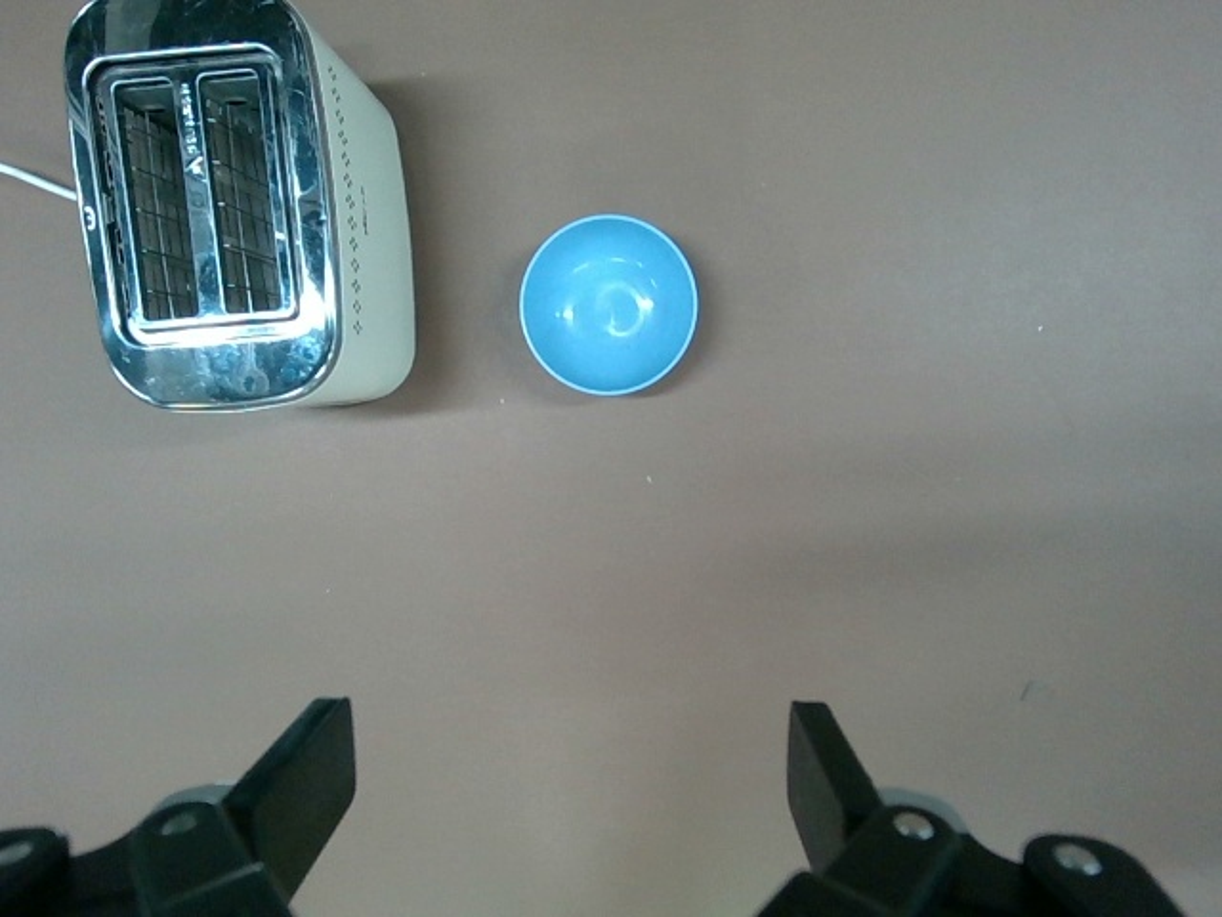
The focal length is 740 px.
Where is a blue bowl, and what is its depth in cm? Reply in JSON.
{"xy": [608, 285], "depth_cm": 59.8}
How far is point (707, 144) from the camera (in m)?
0.599
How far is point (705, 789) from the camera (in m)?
0.651
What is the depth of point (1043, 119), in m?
0.586
